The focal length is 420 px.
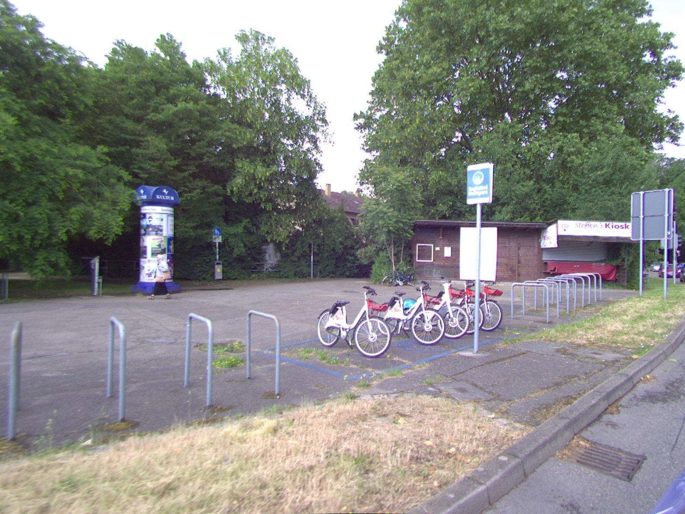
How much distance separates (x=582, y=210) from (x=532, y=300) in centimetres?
793

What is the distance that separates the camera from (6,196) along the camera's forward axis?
46.0 ft

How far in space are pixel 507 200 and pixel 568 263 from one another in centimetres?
409

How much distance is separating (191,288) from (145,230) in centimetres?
388

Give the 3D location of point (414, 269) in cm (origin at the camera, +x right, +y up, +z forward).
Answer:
(330, -54, 1932)

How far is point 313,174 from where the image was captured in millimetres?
25691

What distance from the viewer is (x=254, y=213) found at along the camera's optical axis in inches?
979

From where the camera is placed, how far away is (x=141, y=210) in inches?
666

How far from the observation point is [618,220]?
17504mm

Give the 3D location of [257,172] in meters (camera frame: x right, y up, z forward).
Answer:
(-4.07, 3.93, 20.73)

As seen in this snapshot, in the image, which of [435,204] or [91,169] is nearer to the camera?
[91,169]

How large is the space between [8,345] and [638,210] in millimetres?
17735

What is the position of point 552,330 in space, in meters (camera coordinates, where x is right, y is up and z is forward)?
(4.30, -1.43, 8.52)

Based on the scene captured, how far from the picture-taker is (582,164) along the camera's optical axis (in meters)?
22.1

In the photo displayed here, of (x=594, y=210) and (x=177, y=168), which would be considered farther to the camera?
(x=177, y=168)

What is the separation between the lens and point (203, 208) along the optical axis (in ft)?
67.5

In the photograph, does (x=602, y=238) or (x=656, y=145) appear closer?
(x=602, y=238)

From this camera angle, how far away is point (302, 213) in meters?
25.3

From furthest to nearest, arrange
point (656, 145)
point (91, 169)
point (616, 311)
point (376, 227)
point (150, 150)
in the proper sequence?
point (656, 145) > point (376, 227) > point (150, 150) > point (91, 169) > point (616, 311)

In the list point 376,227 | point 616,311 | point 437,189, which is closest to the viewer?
point 616,311

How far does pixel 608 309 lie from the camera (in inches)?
437

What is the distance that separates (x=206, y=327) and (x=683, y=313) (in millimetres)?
11338

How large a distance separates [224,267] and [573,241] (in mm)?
17488
